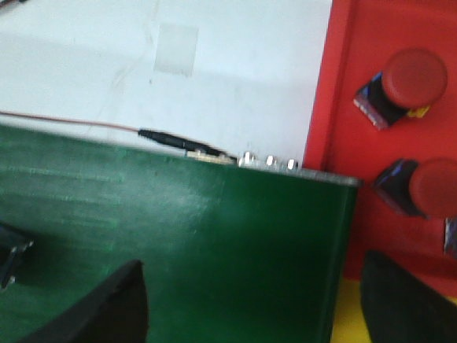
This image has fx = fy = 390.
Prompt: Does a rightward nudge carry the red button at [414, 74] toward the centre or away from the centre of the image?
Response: away from the centre

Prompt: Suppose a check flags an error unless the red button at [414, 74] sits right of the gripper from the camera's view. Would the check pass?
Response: yes

